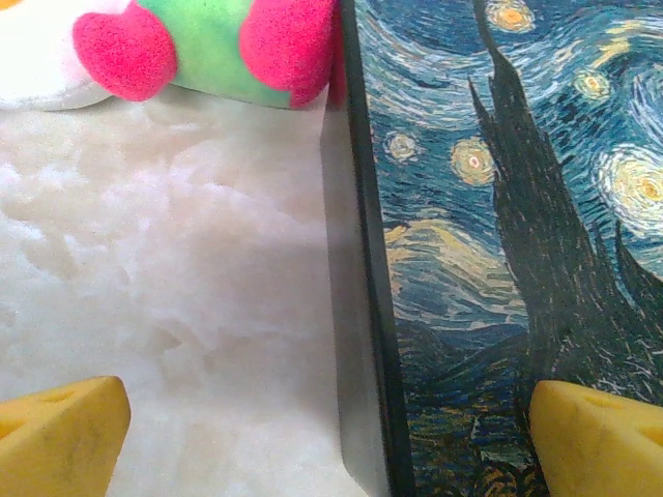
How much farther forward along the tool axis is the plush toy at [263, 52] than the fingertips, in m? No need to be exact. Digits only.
0.10
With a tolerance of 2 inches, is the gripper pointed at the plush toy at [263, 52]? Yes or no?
No.
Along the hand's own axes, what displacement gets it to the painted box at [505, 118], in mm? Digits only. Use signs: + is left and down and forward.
[-52, -55, 57]
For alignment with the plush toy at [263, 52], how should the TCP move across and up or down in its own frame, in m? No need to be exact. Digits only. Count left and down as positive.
[0.02, -0.07]
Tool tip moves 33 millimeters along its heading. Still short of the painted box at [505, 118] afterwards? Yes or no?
Yes.
